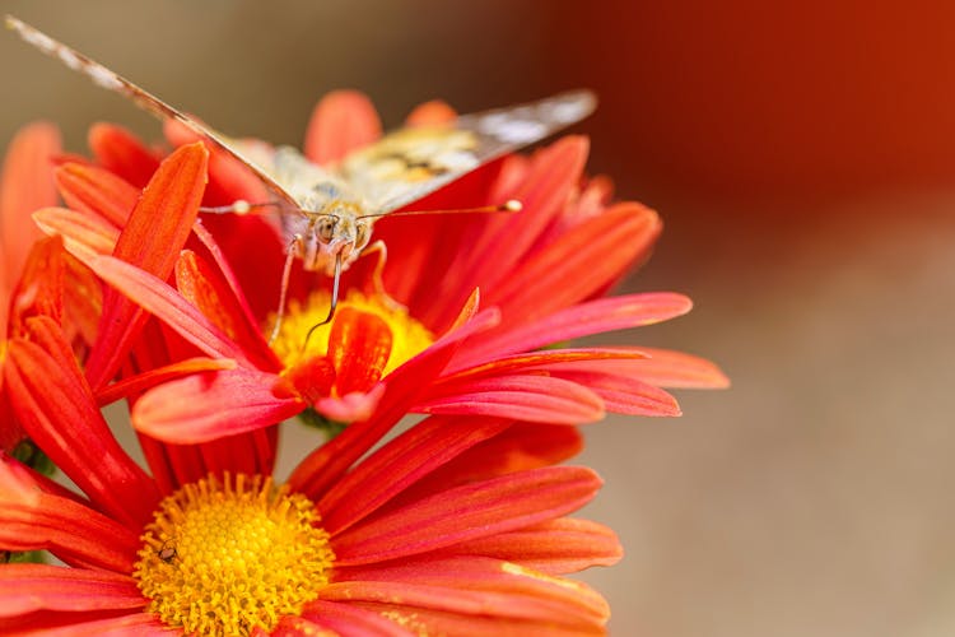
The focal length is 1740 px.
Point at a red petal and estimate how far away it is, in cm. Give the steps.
Location: (475, 593)
Opposite edges: (325, 587), (608, 608)
Span in the image = sqrt((608 - 325)^2 + (608 - 587)^2) = 284 px
Physical span: about 1.8 cm
Depth = focal length * physical span / span in the image = 1740 * 1.8 / 284 = 11.0 cm
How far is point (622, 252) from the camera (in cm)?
13.6
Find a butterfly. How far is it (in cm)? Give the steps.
Location: (357, 178)
Opposite edges: (5, 21), (581, 117)
Span in the image = sqrt((581 - 5)^2 + (117 - 21)^2) = 584 px
Physical span: about 4.7 cm
Depth = focal length * physical span / span in the image = 1740 * 4.7 / 584 = 14.0 cm
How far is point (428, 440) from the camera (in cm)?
11.9
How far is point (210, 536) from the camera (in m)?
0.120
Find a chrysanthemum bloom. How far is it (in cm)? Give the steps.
Location: (374, 328)
Opposite edges: (38, 215), (680, 312)
Span in the image = sqrt((680 - 38)^2 + (312 - 215)^2) = 649 px
Physical span: about 4.7 cm
Depth = focal length * physical span / span in the image = 1740 * 4.7 / 649 = 12.6 cm
